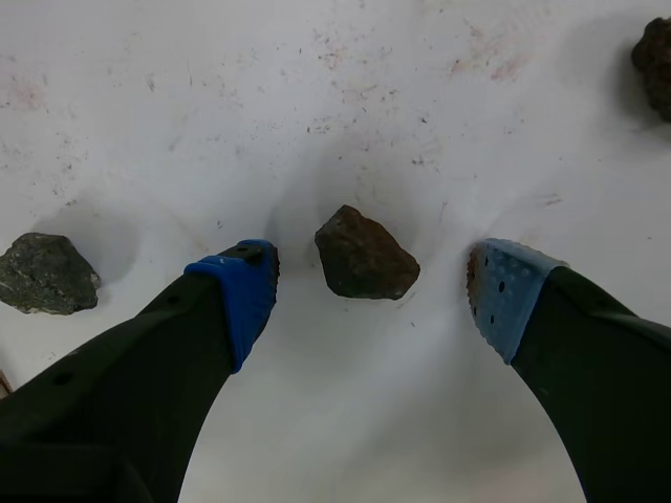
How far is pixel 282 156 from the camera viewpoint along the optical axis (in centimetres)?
10.7

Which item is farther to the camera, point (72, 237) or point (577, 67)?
point (72, 237)

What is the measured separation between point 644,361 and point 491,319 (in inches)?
1.81

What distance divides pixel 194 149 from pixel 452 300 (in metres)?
0.08

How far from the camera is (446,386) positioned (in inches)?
5.38

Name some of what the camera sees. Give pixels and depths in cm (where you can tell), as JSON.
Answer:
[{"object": "white paper", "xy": [316, 85], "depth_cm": 9.9}, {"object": "dark mineral", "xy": [655, 65]}, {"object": "grey mineral", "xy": [45, 275], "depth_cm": 10.4}]

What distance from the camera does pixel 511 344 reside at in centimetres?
10.7

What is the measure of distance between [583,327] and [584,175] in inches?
1.74

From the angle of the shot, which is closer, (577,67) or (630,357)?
(630,357)

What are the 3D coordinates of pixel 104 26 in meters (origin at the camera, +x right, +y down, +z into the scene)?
(-0.055, -0.054, 0.095)

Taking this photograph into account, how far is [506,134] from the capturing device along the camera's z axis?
4.04 inches

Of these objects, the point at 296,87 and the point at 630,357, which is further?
the point at 296,87

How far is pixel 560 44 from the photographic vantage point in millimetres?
94

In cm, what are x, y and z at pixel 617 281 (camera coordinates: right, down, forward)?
(8.1, 0.6, 11.9)

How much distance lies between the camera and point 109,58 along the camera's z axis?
98mm

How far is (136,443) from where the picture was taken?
7.4 centimetres

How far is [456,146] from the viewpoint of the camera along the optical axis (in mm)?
104

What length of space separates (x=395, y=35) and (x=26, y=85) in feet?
0.30
